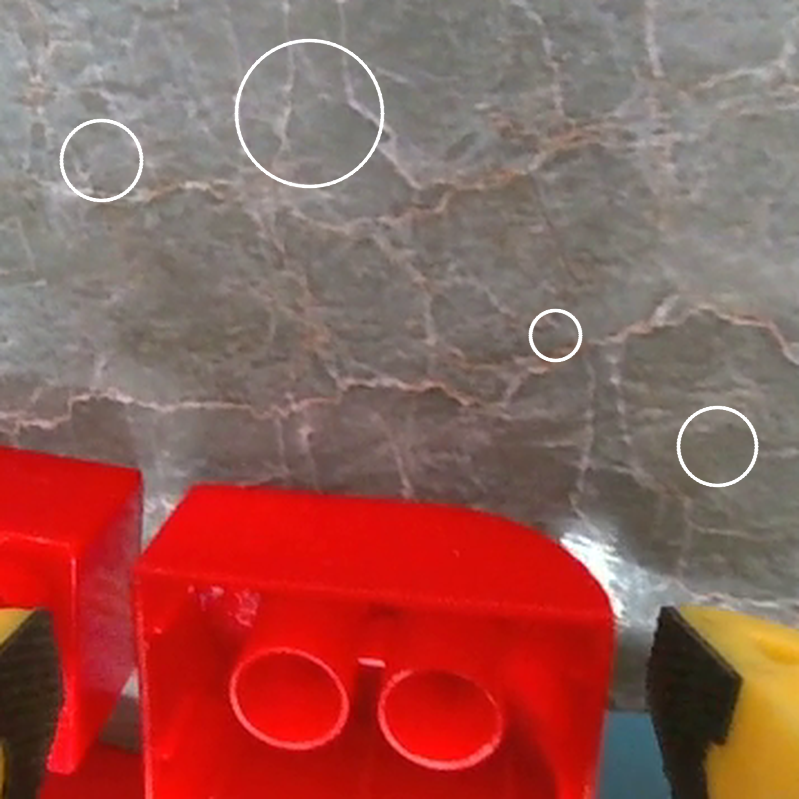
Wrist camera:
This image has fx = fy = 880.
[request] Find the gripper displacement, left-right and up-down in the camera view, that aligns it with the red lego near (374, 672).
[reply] right 0.2 cm, down 0.4 cm
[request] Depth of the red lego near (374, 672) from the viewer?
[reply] 9.5 cm
